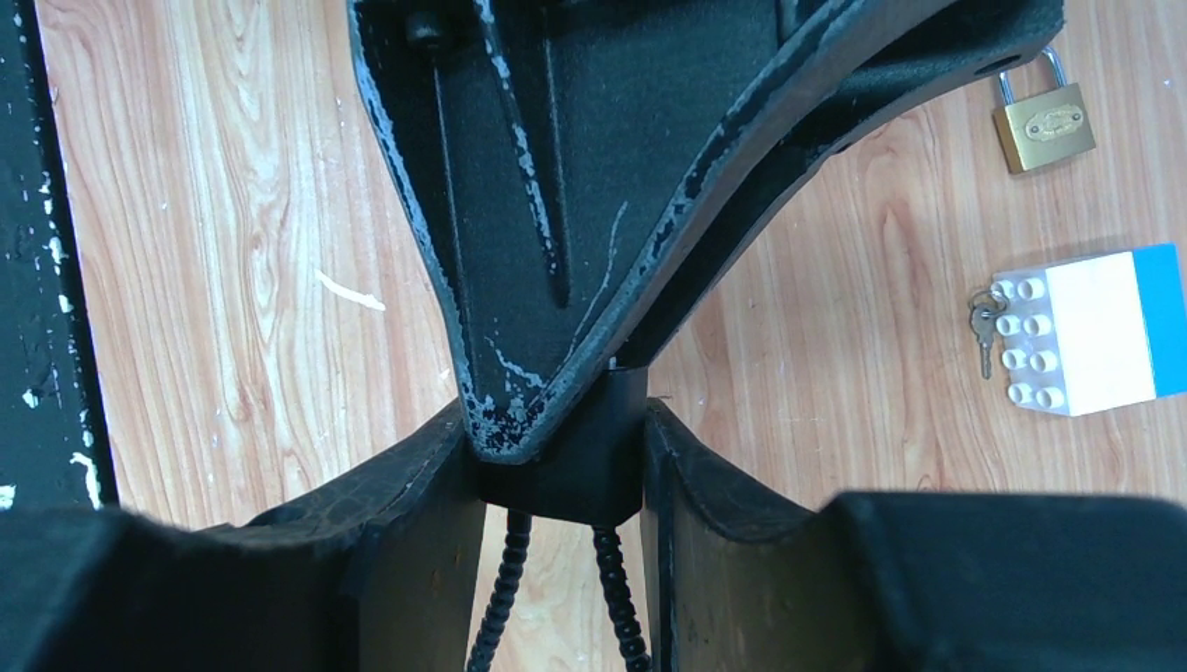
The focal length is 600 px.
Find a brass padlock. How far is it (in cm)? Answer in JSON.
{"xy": [1044, 129], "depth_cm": 26.7}
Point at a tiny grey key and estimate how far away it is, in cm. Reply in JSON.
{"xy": [983, 315], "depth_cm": 27.8}
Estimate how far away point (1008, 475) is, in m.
0.282
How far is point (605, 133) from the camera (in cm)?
8.7
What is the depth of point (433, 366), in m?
0.264
